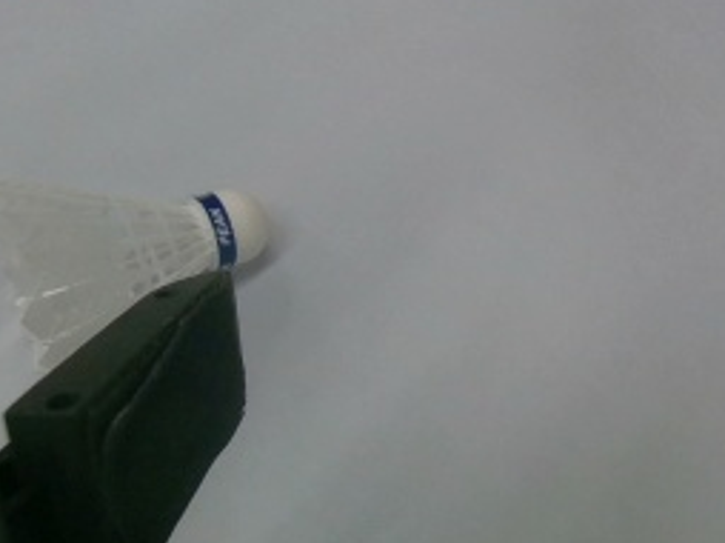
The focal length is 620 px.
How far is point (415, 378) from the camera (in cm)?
21.6
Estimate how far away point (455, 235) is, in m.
0.241
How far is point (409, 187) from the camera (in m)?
0.246
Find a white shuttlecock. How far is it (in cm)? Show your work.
Position in the image: (101, 250)
Edges: (9, 275), (235, 193)
Apparent span = √((235 - 9)² + (275 - 193)²) = 240 px
Real span ≈ 6.8 cm
Depth = focal length · real span / apparent span = 620 · 6.8 / 240 = 17.6 cm
